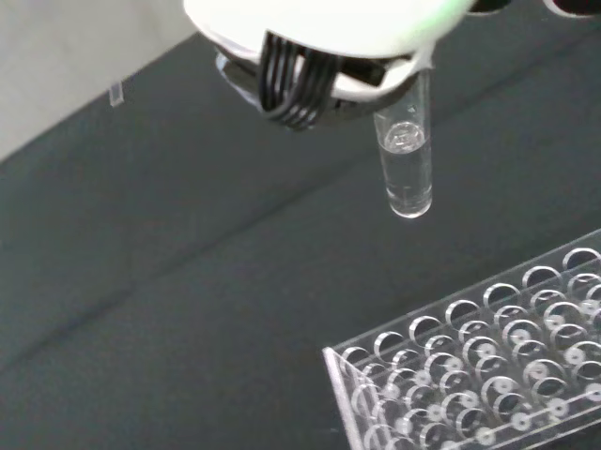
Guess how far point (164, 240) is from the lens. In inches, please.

About 23.2 in from the camera.

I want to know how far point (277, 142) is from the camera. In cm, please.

It's 58.4 cm away.

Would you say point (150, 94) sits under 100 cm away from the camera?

yes

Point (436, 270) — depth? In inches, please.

Point (436, 270) sits about 17.3 in away.

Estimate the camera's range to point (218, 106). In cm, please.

65.3 cm.

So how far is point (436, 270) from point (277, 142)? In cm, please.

Roughly 22.7 cm.

